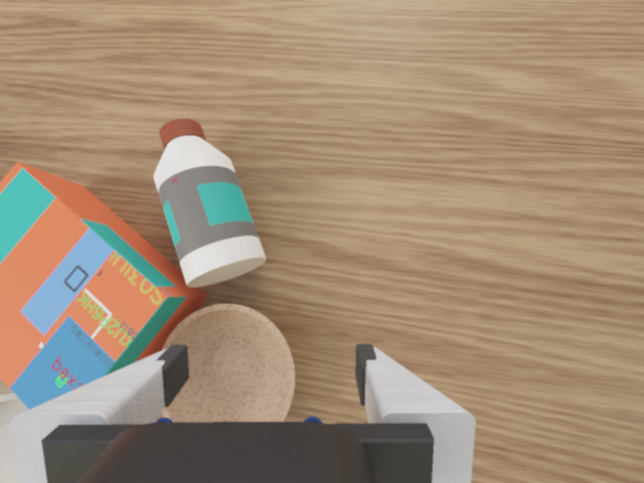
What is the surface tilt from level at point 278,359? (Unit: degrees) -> Approximately 45°.
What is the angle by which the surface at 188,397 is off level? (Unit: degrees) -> Approximately 47°.
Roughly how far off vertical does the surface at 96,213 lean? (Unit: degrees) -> Approximately 0°.
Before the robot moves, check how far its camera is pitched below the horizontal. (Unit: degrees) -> Approximately 80°.
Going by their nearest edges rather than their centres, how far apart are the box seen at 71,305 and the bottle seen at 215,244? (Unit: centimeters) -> Approximately 0.5 cm.
